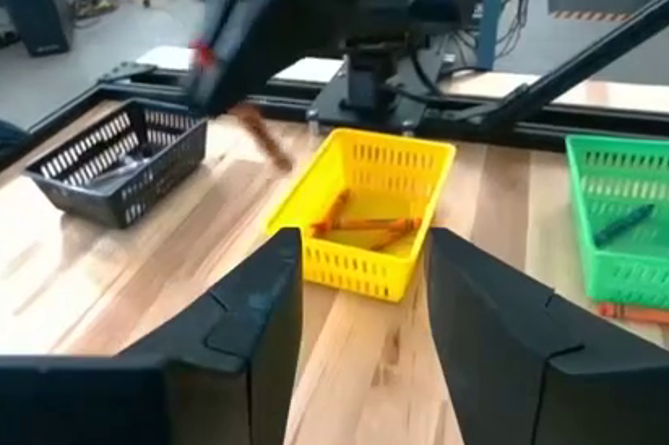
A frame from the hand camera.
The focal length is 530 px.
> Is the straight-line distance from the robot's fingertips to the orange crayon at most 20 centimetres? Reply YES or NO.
NO
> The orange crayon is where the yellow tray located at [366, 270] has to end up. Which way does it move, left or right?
right
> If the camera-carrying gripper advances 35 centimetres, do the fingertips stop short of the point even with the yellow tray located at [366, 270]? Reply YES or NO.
NO
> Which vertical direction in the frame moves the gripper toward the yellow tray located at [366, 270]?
down
